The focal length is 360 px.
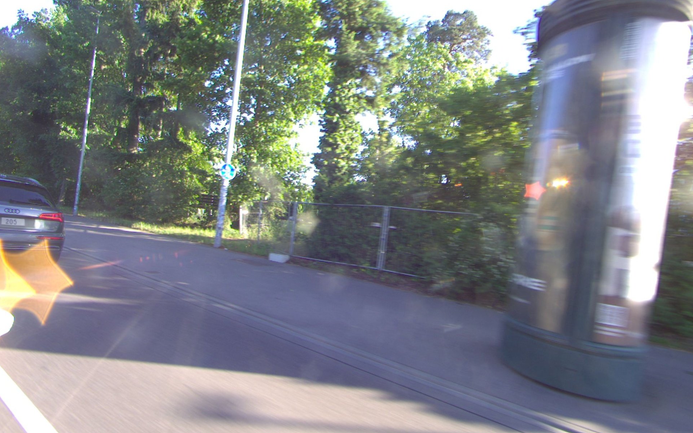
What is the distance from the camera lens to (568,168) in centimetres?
409

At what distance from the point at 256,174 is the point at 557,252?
1632 cm

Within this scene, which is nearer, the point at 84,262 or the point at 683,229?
the point at 683,229

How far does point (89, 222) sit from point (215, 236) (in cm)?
791

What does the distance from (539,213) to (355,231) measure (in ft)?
22.5

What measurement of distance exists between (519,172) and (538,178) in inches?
139

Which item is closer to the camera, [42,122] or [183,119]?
[183,119]

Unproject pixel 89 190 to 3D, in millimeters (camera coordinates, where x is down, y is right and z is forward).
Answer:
(-2037, -20820, 29049)

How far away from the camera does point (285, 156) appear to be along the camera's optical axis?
65.3 ft

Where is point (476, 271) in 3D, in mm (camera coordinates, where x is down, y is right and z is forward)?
(1284, 3148, 8623)

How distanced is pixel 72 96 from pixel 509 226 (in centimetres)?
2665

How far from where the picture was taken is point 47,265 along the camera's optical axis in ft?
22.0

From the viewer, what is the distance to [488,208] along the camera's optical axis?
828 cm

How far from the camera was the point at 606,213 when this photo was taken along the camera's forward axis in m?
3.83

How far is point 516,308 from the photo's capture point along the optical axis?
4.52 meters

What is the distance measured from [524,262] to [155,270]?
25.3ft

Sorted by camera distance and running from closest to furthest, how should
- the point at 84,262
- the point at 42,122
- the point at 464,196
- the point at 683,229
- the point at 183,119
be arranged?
the point at 683,229, the point at 84,262, the point at 464,196, the point at 183,119, the point at 42,122

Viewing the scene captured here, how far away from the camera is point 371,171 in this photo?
1274 centimetres

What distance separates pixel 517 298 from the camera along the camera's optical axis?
175 inches

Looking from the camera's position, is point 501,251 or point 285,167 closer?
point 501,251

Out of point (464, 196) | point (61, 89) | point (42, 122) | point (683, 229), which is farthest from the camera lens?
point (42, 122)

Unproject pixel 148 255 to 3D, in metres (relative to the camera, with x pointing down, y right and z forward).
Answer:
(1.09, -5.77, 10.38)

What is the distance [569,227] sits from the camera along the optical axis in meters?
3.96
